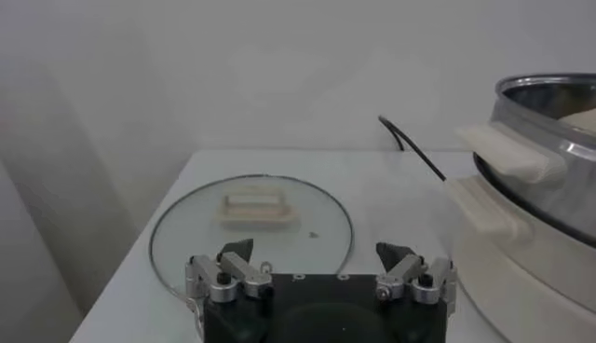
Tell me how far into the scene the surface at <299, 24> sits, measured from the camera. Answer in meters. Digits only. 0.552
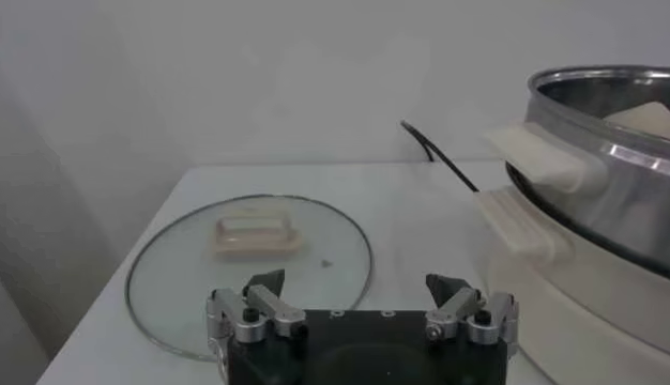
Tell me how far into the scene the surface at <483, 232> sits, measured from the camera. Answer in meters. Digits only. 0.487
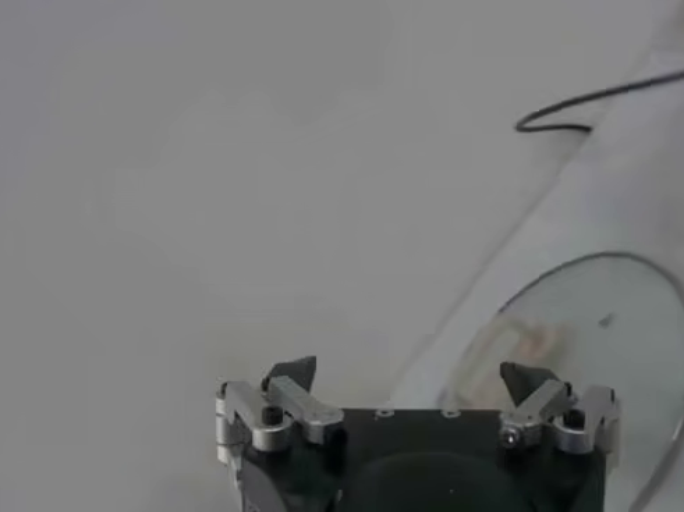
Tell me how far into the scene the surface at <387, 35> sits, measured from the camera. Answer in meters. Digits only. 0.560
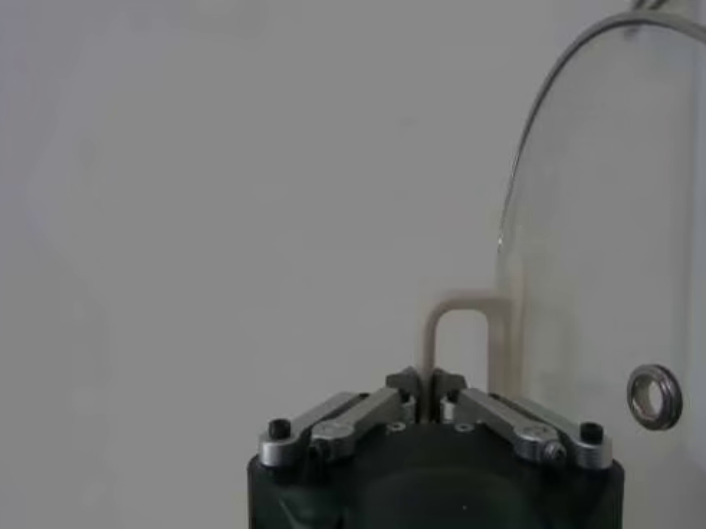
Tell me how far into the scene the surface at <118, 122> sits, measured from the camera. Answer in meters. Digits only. 0.509
